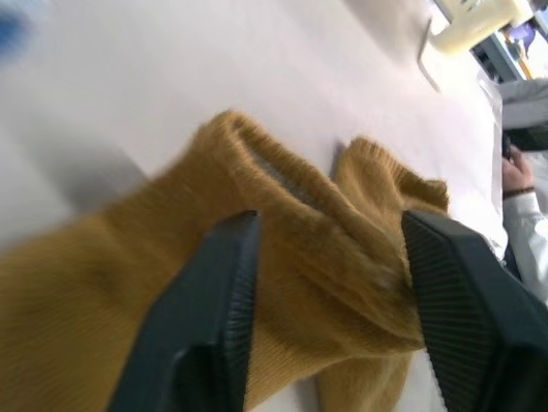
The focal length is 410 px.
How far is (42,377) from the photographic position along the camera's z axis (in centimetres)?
9.7

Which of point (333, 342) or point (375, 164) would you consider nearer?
point (333, 342)

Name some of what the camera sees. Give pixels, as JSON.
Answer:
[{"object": "bunched mustard sock", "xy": [305, 287]}]

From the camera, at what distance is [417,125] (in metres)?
0.322

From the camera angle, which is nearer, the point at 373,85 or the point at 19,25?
the point at 19,25

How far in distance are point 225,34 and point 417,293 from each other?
16.5 cm

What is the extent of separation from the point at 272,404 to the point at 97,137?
10.3 cm

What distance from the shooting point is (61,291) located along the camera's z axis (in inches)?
4.14

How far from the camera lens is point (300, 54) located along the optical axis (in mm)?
243

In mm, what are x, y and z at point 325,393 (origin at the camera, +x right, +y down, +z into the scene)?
(19, 70, 153)

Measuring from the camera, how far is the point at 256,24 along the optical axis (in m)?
0.224

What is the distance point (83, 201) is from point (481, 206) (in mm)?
330

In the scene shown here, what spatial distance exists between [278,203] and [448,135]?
1.026 feet

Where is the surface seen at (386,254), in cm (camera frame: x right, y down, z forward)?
(2.7, 1.2, 9.7)

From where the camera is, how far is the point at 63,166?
122 millimetres

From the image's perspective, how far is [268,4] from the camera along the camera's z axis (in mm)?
241

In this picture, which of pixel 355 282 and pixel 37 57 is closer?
pixel 355 282

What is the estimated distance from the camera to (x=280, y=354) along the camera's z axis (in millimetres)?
120
